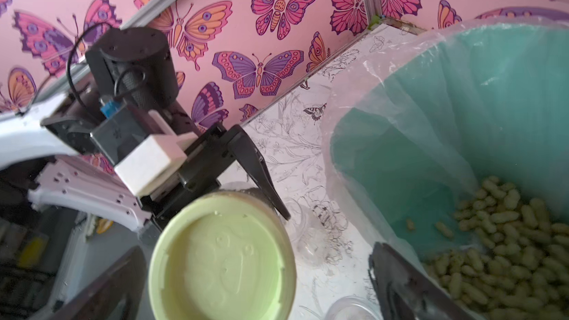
For a student exercise: find the displacement, in the gripper frame, from the fingertips to the teal bin at pixel (504, 96). Answer in cm. Digits only. Use signs: + is left and up and forward.
-25.3, +0.7, +16.6
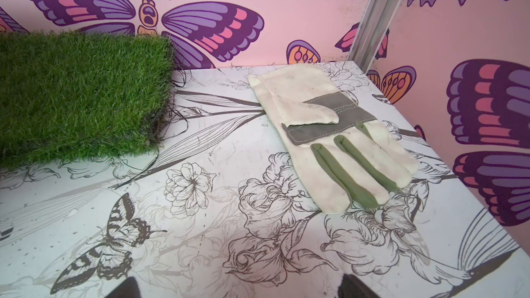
For a student exercise: find the displacement, in the gripper frame, from the fingertips to the grey-patched glove at pixel (341, 134). Answer in cm. Digits only. Positive means left and up and forward.
-12.3, +1.3, +18.2
